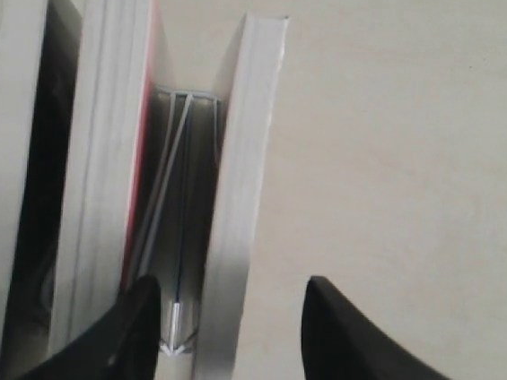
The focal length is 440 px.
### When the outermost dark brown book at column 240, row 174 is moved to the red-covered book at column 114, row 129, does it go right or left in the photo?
left

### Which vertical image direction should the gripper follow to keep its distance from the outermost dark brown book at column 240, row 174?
down

